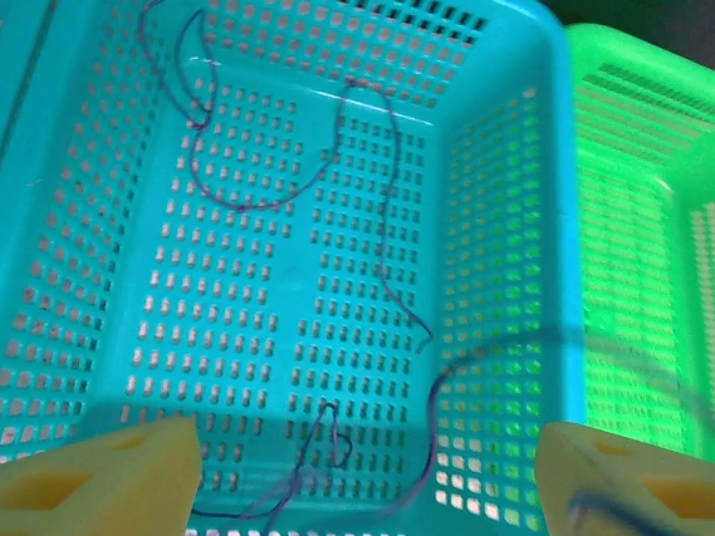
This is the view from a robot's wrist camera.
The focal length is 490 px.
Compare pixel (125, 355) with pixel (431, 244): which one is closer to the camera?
Should be pixel (125, 355).
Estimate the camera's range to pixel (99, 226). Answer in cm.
About 24.2 cm.
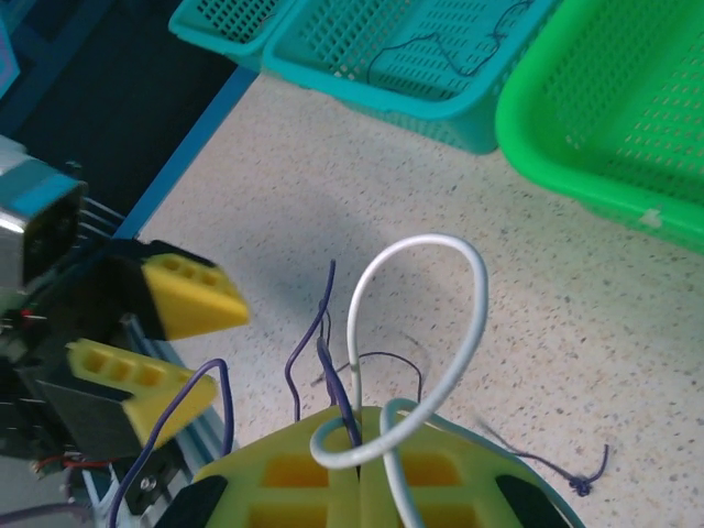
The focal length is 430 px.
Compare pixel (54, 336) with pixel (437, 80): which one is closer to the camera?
Should be pixel (54, 336).
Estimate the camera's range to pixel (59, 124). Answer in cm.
About 57.0 cm.
